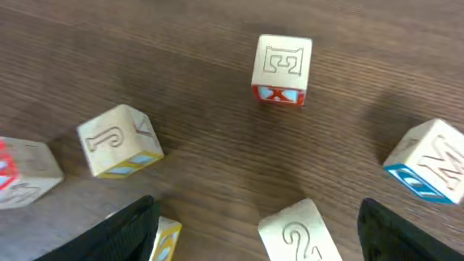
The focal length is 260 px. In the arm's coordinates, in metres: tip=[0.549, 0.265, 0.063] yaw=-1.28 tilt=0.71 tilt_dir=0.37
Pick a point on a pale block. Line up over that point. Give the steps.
Pale block: at (31, 174)
Spot straight below the gripper: (264, 202)
Offset right in the image ≈ -0.134 m
Offset up in the image ≈ 0.014 m
Image right, in the arm's axes = (cos(yaw), sin(yaw)) = (cos(-1.28), sin(-1.28)) = (0.287, -0.958)
Image up, in the arm's axes = (-sin(yaw), cos(yaw)) = (0.958, 0.287)
Move = offset right × image right + offset up × image up = -0.134 × (0.287, -0.958) + 0.014 × (0.958, 0.287) = (-0.025, 0.132) m
New position = tip + move = (0.549, 0.265) + (-0.025, 0.132) = (0.524, 0.397) m
Length of the move = √((-0.025)² + 0.132²) = 0.134 m
Already lined up (within 0.02 m)? 0.134 ≥ 0.02, so no
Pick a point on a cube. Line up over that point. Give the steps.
Cube: at (436, 162)
Spot straight below the gripper: (264, 202)
Offset right in the image ≈ 0.086 m
Offset up in the image ≈ 0.020 m
Image right, in the arm's axes = (cos(yaw), sin(yaw)) = (cos(-1.28), sin(-1.28)) = (0.287, -0.958)
Image up, in the arm's axes = (-sin(yaw), cos(yaw)) = (0.958, 0.287)
Move = offset right × image right + offset up × image up = 0.086 × (0.287, -0.958) + 0.020 × (0.958, 0.287) = (0.044, -0.077) m
New position = tip + move = (0.549, 0.265) + (0.044, -0.077) = (0.593, 0.188) m
Length of the move = √(0.044² + (-0.077)²) = 0.089 m
Already lined up (within 0.02 m)? 0.089 ≥ 0.02, so no
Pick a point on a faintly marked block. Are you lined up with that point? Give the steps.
Faintly marked block: at (117, 136)
Spot straight below the gripper: (264, 202)
Offset right in the image ≈ -0.079 m
Offset up in the image ≈ 0.034 m
Image right, in the arm's axes = (cos(yaw), sin(yaw)) = (cos(-1.28), sin(-1.28)) = (0.287, -0.958)
Image up, in the arm's axes = (-sin(yaw), cos(yaw)) = (0.958, 0.287)
Move = offset right × image right + offset up × image up = -0.079 × (0.287, -0.958) + 0.034 × (0.958, 0.287) = (0.010, 0.085) m
New position = tip + move = (0.549, 0.265) + (0.010, 0.085) = (0.559, 0.350) m
Length of the move = √(0.010² + 0.085²) = 0.086 m
Lined up (within 0.02 m)? 0.086 ≥ 0.02, so no
